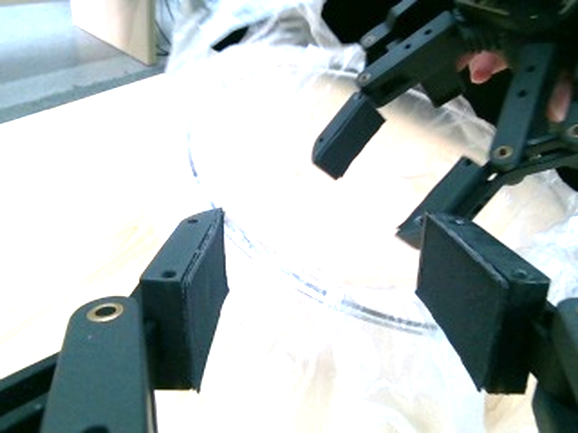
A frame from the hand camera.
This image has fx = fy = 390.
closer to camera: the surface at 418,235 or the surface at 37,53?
surface at 418,235
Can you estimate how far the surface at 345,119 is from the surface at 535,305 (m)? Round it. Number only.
0.14
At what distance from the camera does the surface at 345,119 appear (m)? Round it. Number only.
0.19
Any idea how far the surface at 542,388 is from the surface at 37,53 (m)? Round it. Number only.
2.19
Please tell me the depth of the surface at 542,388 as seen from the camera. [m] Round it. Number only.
0.07
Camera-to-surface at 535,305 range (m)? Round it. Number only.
0.07
